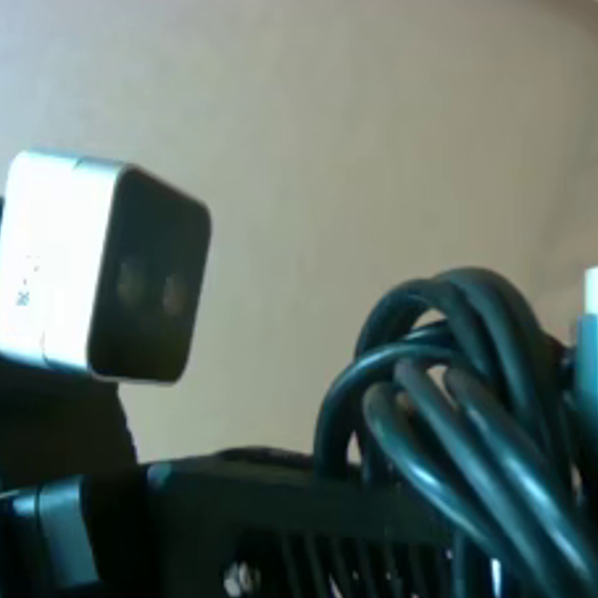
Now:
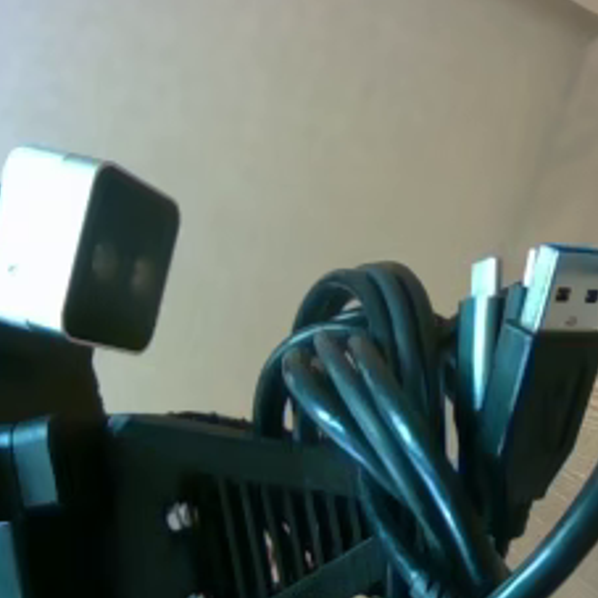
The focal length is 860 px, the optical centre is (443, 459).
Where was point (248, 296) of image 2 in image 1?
[282, 315]
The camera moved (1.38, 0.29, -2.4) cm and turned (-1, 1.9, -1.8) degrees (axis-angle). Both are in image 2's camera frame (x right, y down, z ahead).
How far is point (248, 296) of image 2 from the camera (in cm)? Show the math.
Match in image 1: (282, 315)
Lens distortion: small
Without the rotation = (282, 315) rotated by (1, -1.9, 1.8) degrees = (257, 293)
Shift in x = 257 - 248 = 9 px, too small to triangulate
Depth ≈ 89.4 cm
